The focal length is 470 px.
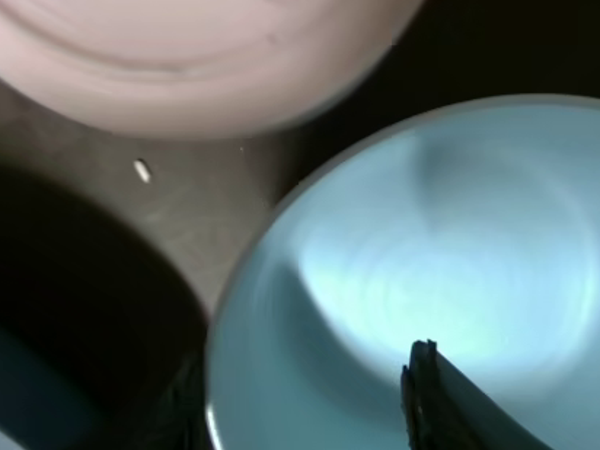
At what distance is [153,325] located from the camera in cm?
14.6

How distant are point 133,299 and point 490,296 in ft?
0.348

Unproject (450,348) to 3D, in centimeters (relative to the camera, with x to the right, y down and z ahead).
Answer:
(4.6, 3.7, 14.5)

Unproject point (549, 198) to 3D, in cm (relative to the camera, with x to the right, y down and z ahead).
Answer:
(6.4, -0.7, 12.2)

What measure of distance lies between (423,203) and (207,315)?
2.83 inches

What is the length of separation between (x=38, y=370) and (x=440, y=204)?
0.393 feet

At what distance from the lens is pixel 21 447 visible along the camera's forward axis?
10.3cm

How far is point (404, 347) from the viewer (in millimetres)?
146

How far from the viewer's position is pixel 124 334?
14.7 cm

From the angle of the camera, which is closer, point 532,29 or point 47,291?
point 532,29

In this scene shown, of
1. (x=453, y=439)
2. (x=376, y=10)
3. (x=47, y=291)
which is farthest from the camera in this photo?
(x=47, y=291)

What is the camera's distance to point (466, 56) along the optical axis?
0.400 feet

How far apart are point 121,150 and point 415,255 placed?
87 mm

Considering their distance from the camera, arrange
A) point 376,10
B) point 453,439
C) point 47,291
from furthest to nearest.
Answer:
point 47,291, point 376,10, point 453,439

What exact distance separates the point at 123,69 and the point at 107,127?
0.63 inches

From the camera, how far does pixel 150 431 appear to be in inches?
2.56

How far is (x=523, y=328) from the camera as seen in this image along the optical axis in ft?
0.462

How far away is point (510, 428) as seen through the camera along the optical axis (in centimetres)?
6.2

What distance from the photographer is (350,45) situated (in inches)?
4.78

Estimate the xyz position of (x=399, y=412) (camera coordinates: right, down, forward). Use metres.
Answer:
(0.032, 0.060, 0.153)

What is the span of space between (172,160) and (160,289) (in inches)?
1.55

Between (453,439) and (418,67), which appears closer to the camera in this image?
(453,439)

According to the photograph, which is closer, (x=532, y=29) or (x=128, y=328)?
(x=532, y=29)
